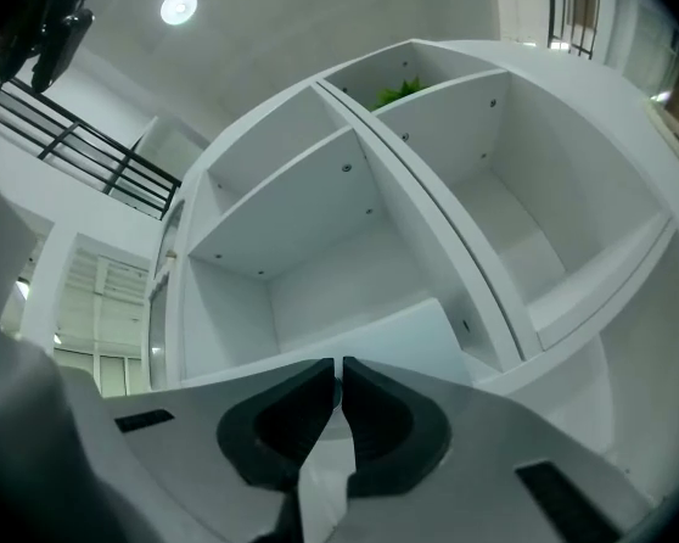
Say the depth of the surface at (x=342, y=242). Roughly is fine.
45 centimetres
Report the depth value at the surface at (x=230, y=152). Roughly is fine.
43 centimetres
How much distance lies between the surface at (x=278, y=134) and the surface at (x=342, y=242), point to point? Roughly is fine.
36 centimetres
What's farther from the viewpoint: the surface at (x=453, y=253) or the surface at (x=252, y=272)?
The surface at (x=252, y=272)
